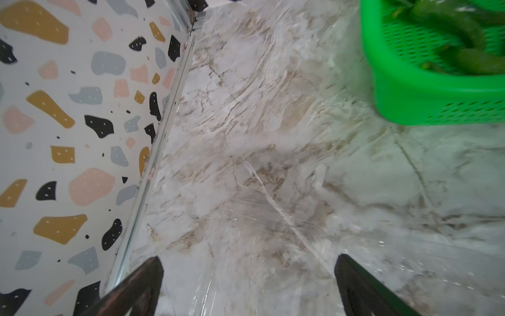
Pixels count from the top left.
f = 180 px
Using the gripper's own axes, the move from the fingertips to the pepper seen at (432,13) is 22.5 cm to the right, 14.3 cm up and 21.0 cm forward.
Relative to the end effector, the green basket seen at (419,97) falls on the right.
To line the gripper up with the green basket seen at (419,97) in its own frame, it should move 14.1 cm to the right and 6.8 cm up.
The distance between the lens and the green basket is 14.7 cm.
